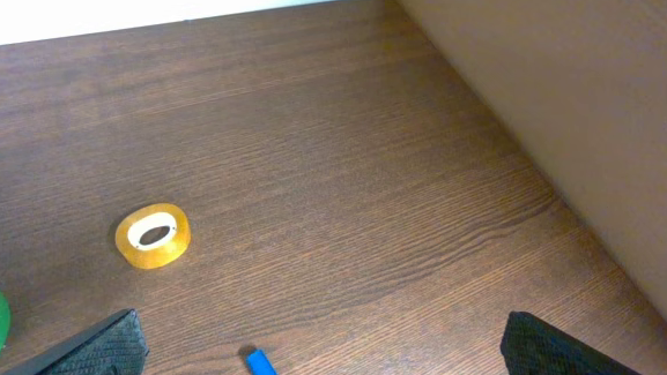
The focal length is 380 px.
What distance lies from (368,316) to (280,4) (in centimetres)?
44.7

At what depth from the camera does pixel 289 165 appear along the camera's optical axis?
1.309 ft

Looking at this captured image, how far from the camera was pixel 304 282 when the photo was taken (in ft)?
1.099

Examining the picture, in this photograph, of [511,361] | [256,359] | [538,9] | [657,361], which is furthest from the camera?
[538,9]

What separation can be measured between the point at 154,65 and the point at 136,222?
0.716 ft

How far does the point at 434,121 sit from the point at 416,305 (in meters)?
0.237

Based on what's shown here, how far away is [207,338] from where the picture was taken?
295 millimetres

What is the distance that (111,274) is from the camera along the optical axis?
0.307 metres

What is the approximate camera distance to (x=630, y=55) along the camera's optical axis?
355 mm

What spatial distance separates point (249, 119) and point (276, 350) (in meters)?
0.246

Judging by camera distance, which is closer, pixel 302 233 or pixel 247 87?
pixel 302 233

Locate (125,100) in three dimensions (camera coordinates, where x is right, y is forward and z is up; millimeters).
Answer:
(-227, 403, 95)

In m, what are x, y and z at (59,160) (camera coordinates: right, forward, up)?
(-0.263, 0.351, 0.025)

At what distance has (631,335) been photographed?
1.208ft

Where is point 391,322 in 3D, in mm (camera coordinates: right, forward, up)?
(51, 330, -119)

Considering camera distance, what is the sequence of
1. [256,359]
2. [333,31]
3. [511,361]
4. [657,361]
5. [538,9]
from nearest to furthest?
[511,361] < [256,359] < [657,361] < [538,9] < [333,31]

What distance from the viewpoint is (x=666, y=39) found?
33.0 cm

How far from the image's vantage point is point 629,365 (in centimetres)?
35.1

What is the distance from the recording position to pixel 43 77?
1.311 feet

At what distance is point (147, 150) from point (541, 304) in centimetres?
42.1

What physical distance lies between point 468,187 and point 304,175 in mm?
187

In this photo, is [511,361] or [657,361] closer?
[511,361]

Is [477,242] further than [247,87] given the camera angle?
No
